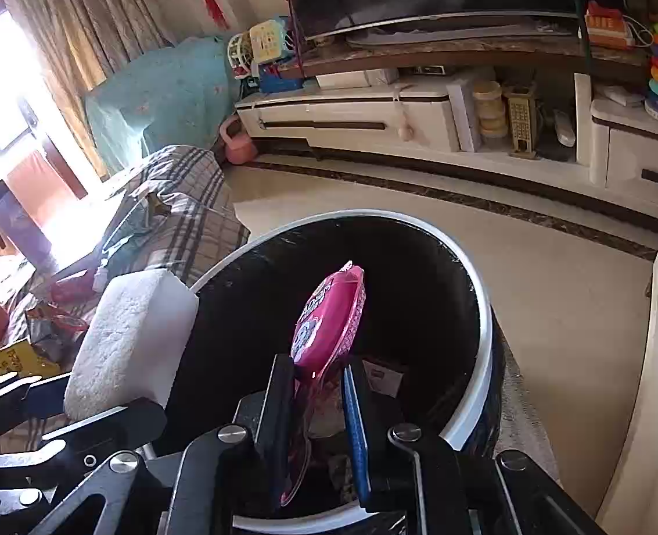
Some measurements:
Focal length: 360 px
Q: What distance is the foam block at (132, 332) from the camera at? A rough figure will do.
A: 13 cm.
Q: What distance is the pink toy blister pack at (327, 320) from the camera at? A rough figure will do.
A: 12 cm.
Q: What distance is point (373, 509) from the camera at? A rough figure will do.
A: 7 cm.
